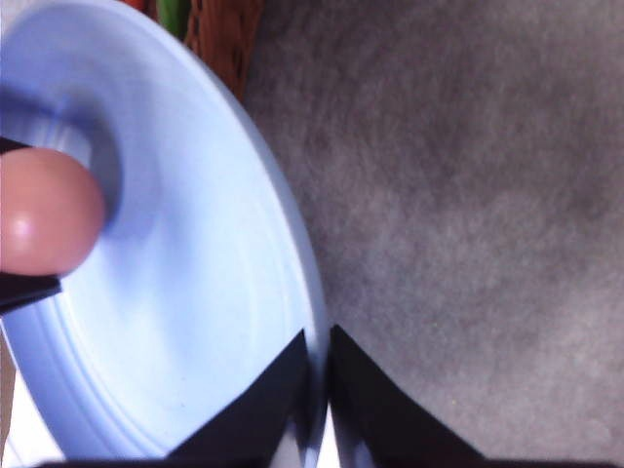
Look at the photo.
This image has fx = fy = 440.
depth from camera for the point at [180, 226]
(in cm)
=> 16.1 cm
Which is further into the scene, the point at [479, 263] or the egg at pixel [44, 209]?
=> the point at [479, 263]
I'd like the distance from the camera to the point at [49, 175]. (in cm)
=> 16.1 cm
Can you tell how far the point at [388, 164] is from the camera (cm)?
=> 22.1 cm
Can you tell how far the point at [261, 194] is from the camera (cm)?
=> 9.6 cm
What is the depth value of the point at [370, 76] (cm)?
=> 22.4 cm
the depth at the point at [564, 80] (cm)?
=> 17.3 cm
